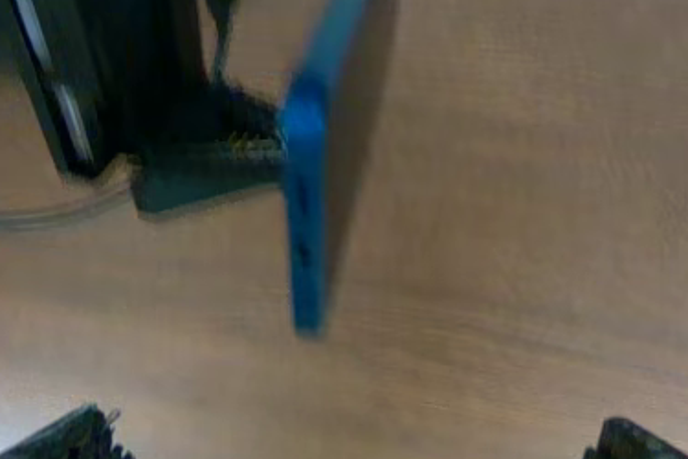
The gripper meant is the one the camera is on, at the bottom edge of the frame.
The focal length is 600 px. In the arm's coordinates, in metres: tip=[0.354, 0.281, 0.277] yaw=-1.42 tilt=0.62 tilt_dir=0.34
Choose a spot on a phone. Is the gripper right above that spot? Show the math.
Phone: pixel (318, 171)
Spot straight below the gripper: (418, 361)
Gap right in the image: about -0.010 m
Gap up in the image: about 0.049 m
Image right, in the arm's axes = (cos(yaw), sin(yaw)) = (cos(-1.42), sin(-1.42)) = (0.150, -0.989)
Image up, in the arm's axes = (-sin(yaw), cos(yaw)) = (0.989, 0.150)
Move = gap right * image right + gap up * image up = -0.010 * (0.150, -0.989) + 0.049 * (0.989, 0.150) = (0.047, 0.017) m
New position = tip + move = (0.354, 0.281) + (0.047, 0.017) = (0.401, 0.298) m
Length of the move = sqrt(0.047^2 + 0.017^2) = 0.050 m
Lined up (within 0.02 m)? 0.050 >= 0.02, so no
